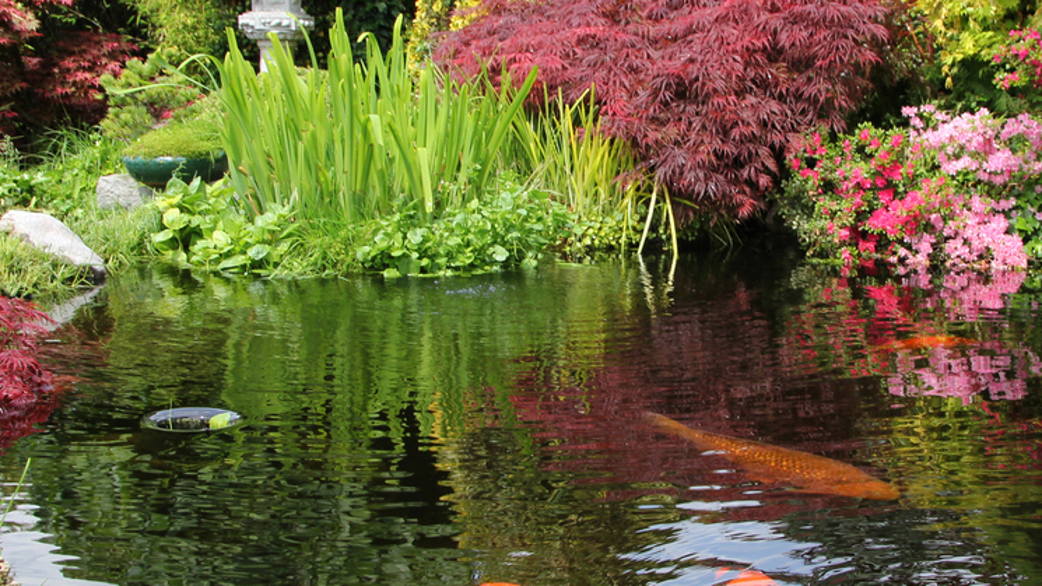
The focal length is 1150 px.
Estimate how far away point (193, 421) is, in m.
3.881
